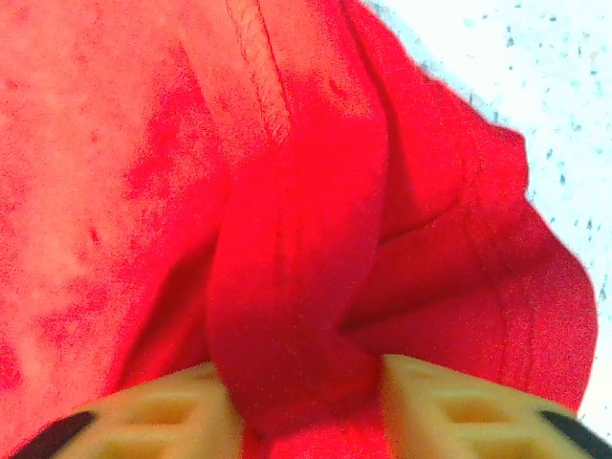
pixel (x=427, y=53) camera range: 101 millimetres
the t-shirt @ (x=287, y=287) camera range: 82 millimetres
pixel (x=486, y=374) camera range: 96 millimetres
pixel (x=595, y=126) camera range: 111 millimetres
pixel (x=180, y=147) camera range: 89 millimetres
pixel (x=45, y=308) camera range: 89 millimetres
